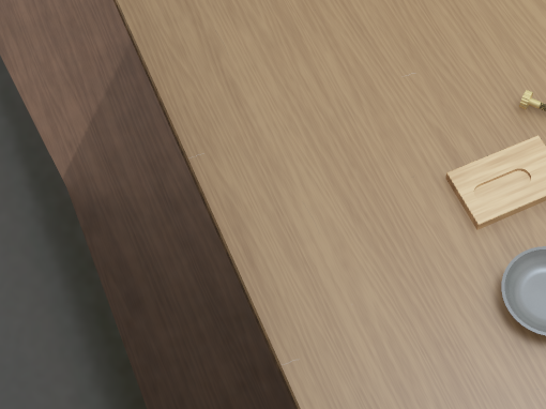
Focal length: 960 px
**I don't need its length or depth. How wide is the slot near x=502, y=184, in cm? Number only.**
2.1

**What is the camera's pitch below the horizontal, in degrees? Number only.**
60

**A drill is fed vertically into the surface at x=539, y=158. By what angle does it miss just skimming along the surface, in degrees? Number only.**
90

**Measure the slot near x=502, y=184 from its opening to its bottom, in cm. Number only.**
0.5

